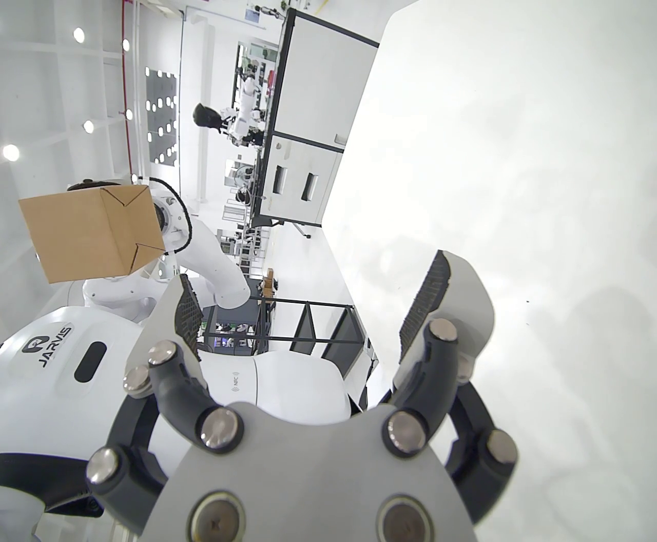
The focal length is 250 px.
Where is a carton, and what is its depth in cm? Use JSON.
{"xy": [93, 233], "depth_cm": 21.3}
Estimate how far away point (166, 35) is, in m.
5.006
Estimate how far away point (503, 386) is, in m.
0.237
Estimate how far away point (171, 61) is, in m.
5.304
